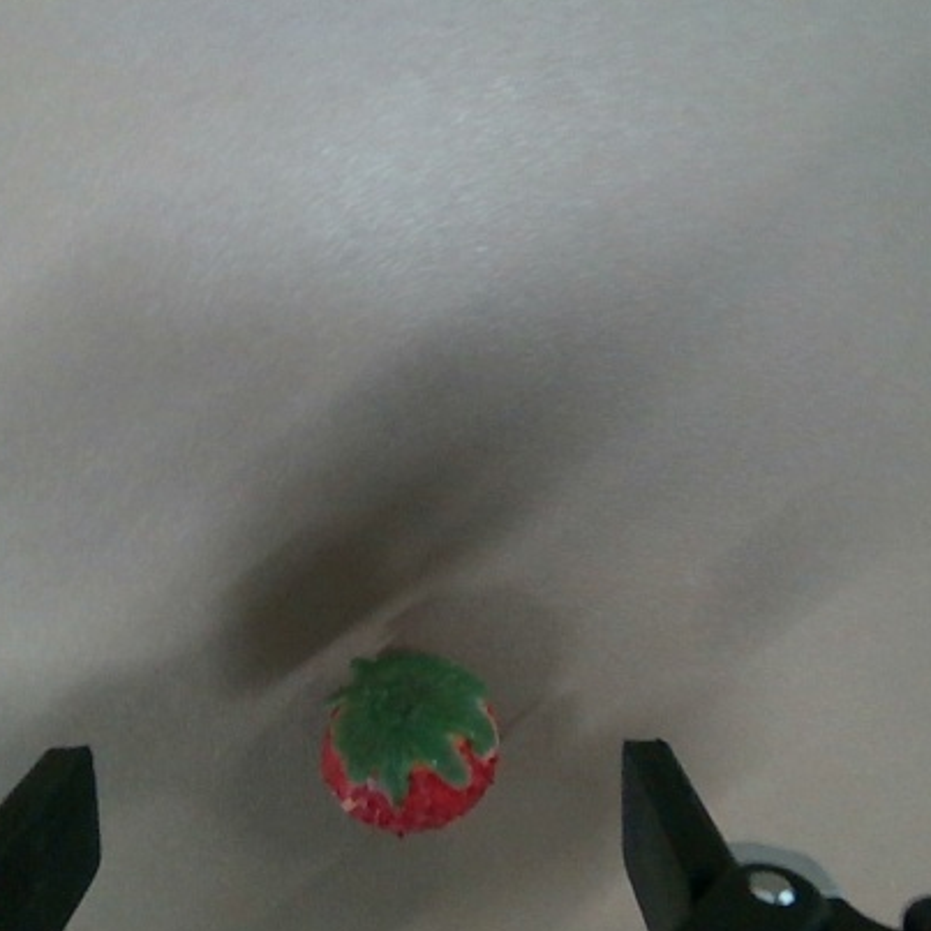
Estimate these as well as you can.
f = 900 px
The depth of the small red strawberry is 160 millimeters.
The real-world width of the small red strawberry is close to 32 millimeters.
